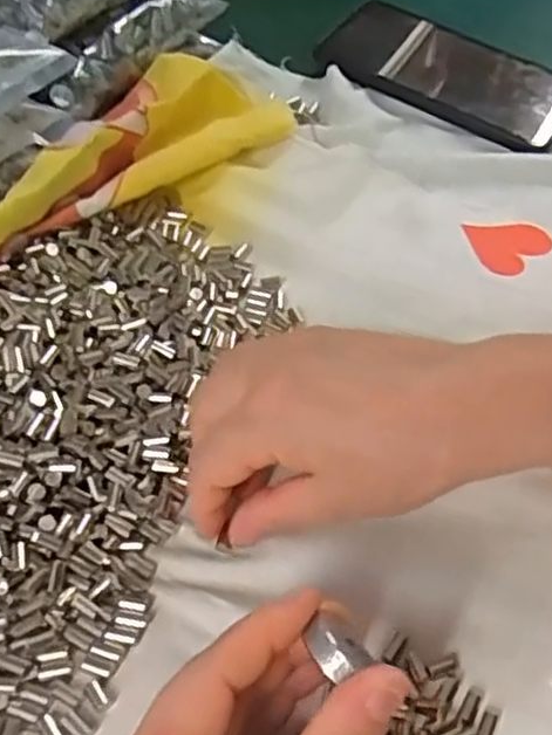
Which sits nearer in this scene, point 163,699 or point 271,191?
point 163,699

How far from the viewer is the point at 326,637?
22.4 centimetres

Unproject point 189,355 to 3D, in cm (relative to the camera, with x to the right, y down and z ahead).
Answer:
(-3.7, -0.5, 35.6)

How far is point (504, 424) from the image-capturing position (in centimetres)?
26.1

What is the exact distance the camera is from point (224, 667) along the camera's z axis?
216 mm

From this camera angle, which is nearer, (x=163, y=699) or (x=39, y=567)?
(x=163, y=699)

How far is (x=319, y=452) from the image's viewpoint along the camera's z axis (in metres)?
0.265

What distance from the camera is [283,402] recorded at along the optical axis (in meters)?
0.263

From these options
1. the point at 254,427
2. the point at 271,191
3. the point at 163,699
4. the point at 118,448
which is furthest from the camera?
the point at 271,191

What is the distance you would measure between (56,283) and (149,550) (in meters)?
0.139

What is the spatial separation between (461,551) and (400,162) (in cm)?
23.1

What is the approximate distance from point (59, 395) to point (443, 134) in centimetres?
28.0

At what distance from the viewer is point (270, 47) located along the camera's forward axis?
719 mm

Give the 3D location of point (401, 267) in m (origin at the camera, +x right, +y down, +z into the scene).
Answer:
(0.065, -0.051, 0.396)

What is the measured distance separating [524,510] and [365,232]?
0.573 ft

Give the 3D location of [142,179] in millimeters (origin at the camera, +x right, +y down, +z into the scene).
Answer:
(-67, -97, 411)

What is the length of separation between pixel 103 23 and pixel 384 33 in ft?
0.623

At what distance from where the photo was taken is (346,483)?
10.55 inches

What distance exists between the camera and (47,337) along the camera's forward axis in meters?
0.345

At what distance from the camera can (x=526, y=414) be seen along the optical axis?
262 mm

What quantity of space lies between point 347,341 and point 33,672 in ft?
0.518

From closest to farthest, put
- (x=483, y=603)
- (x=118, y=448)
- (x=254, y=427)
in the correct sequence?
(x=254, y=427) → (x=483, y=603) → (x=118, y=448)

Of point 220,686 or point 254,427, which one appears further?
point 254,427
